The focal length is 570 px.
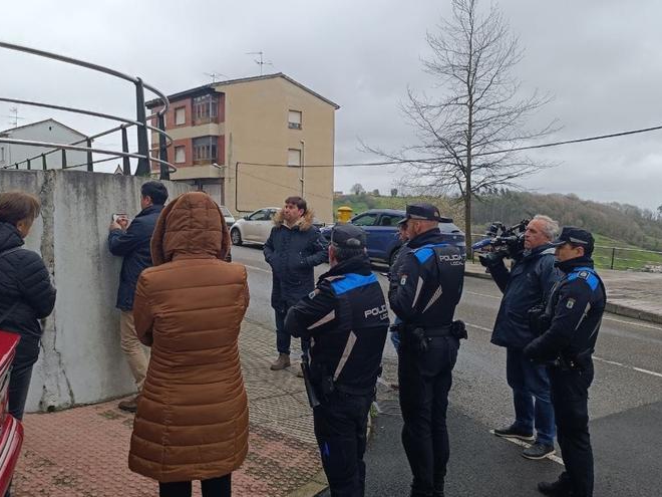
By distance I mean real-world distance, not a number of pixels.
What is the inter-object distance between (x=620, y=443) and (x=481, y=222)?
23076mm

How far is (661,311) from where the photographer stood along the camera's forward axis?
1147cm

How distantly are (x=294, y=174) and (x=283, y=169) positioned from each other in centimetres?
106

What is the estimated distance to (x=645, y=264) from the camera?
22.5 m

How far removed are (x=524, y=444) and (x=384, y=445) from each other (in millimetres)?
1119

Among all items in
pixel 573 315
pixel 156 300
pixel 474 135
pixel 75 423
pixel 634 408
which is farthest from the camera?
pixel 474 135

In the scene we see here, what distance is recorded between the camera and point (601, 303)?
368 centimetres

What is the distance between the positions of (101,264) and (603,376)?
567 cm

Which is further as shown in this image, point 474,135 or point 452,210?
point 452,210

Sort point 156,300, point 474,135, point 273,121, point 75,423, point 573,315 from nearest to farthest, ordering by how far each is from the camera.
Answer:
point 156,300 < point 573,315 < point 75,423 < point 474,135 < point 273,121

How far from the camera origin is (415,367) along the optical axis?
3.66m

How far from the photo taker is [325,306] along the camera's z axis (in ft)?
9.71

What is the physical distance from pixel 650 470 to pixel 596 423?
0.96 m

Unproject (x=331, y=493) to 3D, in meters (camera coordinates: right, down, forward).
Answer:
(0.00, 1.32, 3.12)

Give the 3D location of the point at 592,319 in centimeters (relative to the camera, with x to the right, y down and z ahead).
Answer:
(160, 44, 366)

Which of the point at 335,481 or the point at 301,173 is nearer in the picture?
the point at 335,481

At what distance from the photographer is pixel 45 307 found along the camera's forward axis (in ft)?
10.1

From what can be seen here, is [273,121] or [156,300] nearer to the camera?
[156,300]

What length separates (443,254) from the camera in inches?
146

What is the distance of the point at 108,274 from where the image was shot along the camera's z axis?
4.81m

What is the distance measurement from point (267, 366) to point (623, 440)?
3.39m

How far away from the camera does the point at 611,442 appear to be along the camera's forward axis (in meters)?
4.82

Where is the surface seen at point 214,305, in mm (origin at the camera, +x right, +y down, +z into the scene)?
(-513, 250, 2489)
